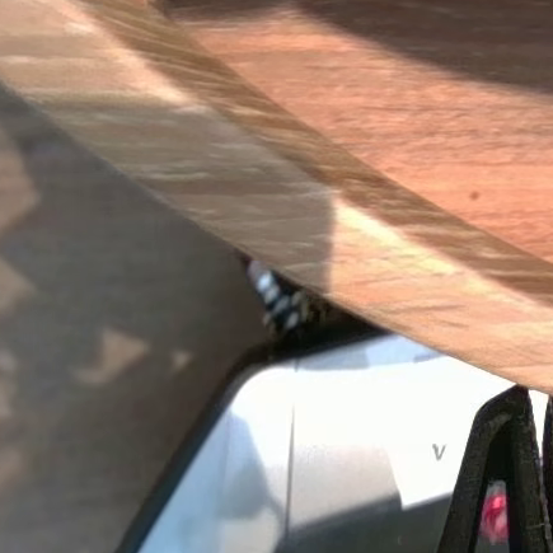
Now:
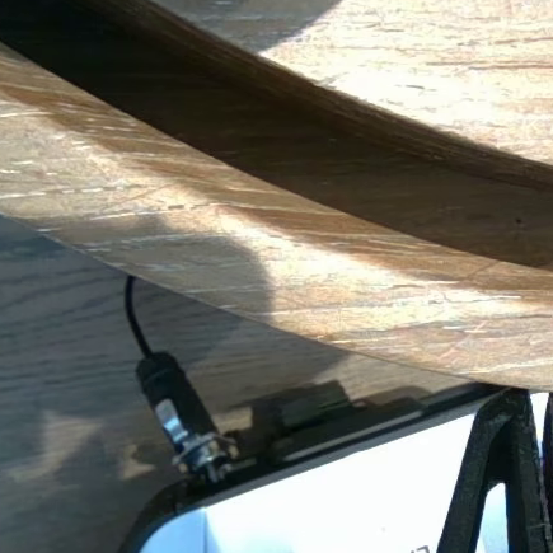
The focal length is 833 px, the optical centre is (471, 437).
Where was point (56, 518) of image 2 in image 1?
[140, 379]
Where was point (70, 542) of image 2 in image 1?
[153, 404]
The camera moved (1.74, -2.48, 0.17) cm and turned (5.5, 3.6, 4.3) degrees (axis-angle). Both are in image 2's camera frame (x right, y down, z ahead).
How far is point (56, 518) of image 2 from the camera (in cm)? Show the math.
Same point in image 1: (140, 379)
Lens distortion: small
Without the rotation = (140, 379) rotated by (-5.5, -3.6, -4.3) degrees = (78, 486)
Parallax in y = 486 − 518 = -32 px
Pixels from centre = 486 − 437 = 49 px
Depth = (focal length × move down − pixels from centre × move ahead) ÷ parallax = (833 × (-2.48) − 49 × 0.17) ÷ (-32) = (-2065.84 − 8.33) ÷ (-32) = -2074.17 ÷ (-32) = 64.8 cm
